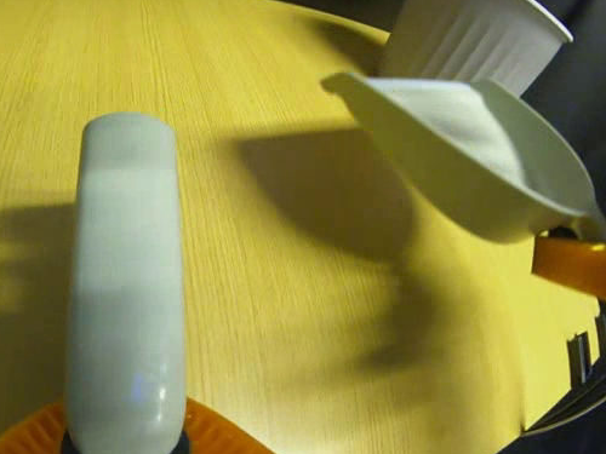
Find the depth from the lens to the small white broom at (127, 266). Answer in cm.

approx. 10.7 centimetres

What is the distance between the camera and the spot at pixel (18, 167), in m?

approx. 0.197 metres

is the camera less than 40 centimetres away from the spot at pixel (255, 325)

yes

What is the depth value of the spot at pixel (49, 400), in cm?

approx. 14.4 centimetres

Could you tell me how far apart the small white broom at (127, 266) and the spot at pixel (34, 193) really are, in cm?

approx. 14.6 centimetres

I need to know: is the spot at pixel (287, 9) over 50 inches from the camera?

no

